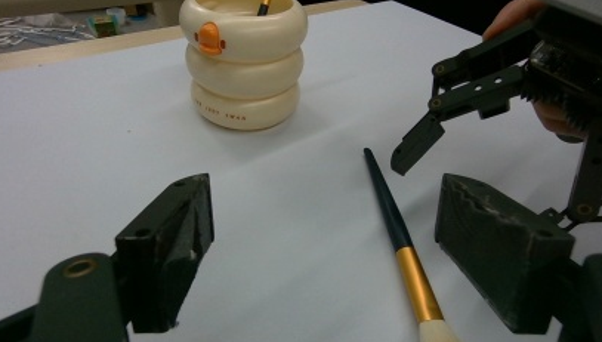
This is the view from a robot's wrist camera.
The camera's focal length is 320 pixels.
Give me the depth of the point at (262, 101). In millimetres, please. 272 mm
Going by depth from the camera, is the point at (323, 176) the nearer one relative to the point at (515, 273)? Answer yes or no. no
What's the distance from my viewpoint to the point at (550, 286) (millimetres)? 66 mm
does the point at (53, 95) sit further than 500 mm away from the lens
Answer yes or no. no
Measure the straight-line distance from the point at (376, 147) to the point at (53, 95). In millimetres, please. 314 mm
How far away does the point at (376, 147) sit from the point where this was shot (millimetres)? 295 mm
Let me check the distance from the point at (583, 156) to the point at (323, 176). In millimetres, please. 160 mm
